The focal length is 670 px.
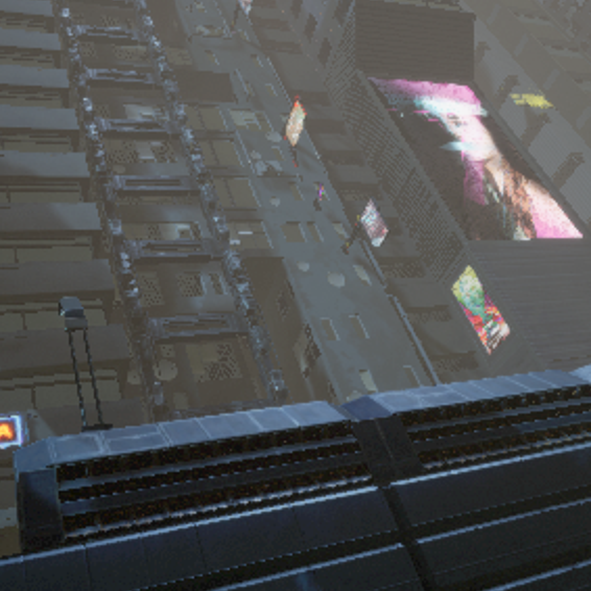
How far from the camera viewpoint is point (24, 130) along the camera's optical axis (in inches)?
1096

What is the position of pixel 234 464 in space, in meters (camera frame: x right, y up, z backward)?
(-0.99, -2.73, -10.64)

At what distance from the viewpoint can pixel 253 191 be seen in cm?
3457

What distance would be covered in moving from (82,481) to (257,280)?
2349 cm

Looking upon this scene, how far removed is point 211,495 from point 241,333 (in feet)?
51.1

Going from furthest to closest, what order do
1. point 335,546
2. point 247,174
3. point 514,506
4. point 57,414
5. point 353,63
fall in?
point 353,63
point 247,174
point 57,414
point 514,506
point 335,546

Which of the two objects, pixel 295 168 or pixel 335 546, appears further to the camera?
pixel 295 168

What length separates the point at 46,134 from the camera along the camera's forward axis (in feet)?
92.9

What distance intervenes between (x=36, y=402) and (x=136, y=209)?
42.2ft

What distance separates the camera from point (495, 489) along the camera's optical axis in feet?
36.8

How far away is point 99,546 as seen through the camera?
28.3 feet

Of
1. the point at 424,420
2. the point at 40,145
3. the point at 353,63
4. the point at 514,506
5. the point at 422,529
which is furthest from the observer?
the point at 353,63

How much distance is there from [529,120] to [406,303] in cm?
4100

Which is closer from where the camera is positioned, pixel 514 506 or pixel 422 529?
pixel 422 529

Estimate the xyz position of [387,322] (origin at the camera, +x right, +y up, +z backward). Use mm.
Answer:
(4235, -1300, -31247)

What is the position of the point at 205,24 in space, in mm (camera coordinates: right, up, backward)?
(-5900, 17602, -43949)

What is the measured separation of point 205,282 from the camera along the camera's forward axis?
29356 millimetres

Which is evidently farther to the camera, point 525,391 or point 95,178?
point 95,178

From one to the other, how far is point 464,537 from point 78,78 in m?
29.3

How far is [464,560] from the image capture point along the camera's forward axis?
10179 mm

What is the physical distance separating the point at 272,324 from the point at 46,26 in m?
19.0

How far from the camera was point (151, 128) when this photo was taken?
1285 inches

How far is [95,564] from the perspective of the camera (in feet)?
27.7
